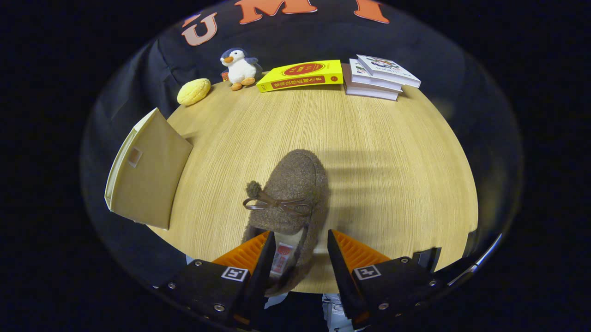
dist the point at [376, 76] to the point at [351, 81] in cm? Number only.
7.7

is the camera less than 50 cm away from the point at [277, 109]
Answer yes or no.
yes

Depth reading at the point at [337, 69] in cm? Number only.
32.8

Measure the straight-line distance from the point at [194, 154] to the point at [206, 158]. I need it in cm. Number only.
6.1

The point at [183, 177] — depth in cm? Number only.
30.2

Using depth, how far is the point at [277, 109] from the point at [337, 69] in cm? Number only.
22.3

